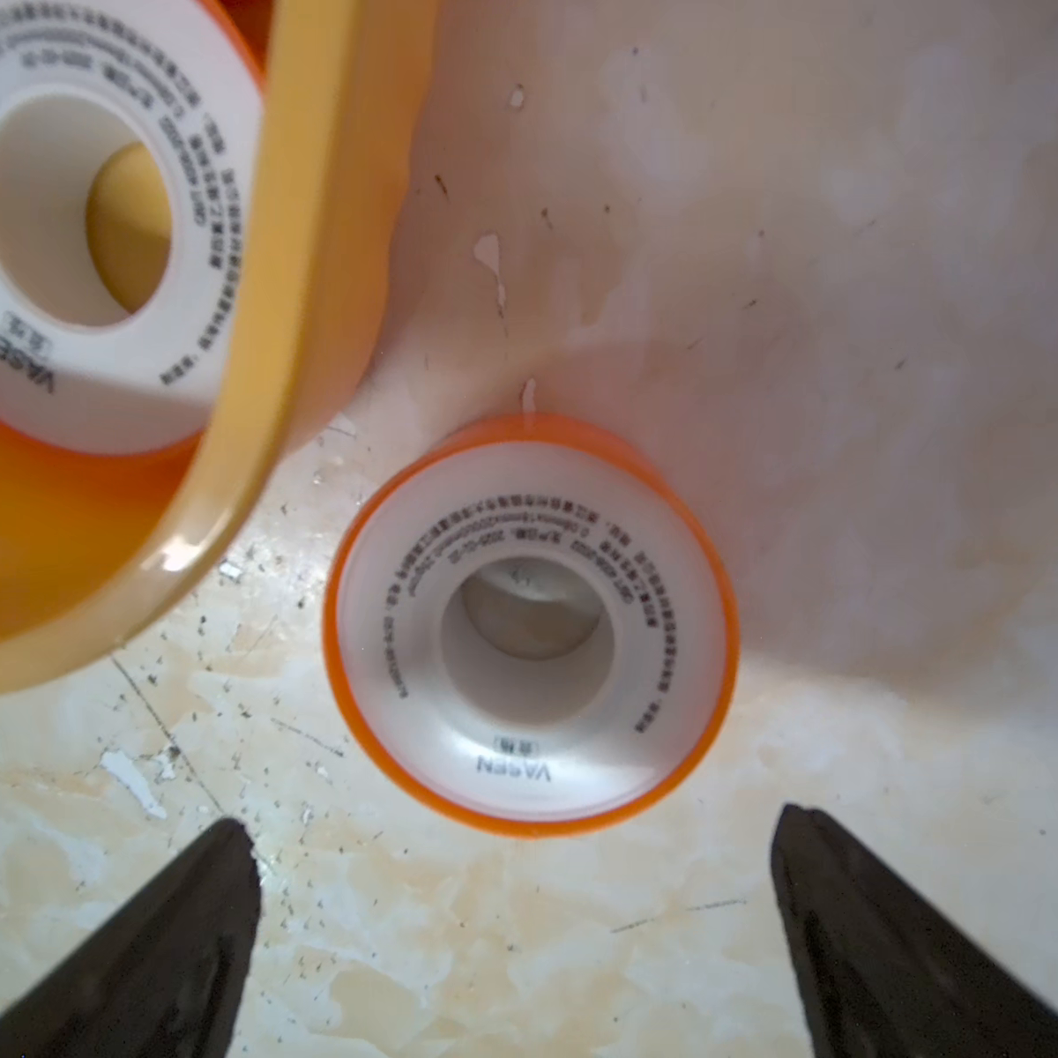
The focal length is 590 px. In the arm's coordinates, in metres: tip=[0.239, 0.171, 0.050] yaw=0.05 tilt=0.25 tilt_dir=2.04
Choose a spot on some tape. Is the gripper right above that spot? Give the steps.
Tape: at (534, 611)
Going straight down, the gripper lands at: (532, 788)
Gap right in the picture ≈ -0.002 m
Gap up in the picture ≈ 0.023 m
Picture right, in the arm's axes = (cos(yaw), sin(yaw)) = (cos(0.05), sin(0.05)) = (0.999, 0.050)
Picture up, in the arm's axes = (-sin(yaw), cos(yaw)) = (-0.050, 0.999)
Move = gap right × picture right + gap up × picture up = -0.002 × (0.999, 0.050) + 0.023 × (-0.050, 0.999) = (-0.003, 0.023) m
New position = tip + move = (0.239, 0.171) + (-0.003, 0.023) = (0.236, 0.194) m
Length of the move = √((-0.003)² + 0.023²) = 0.023 m
Lined up (within 0.02 m)? 0.023 ≥ 0.02, so no
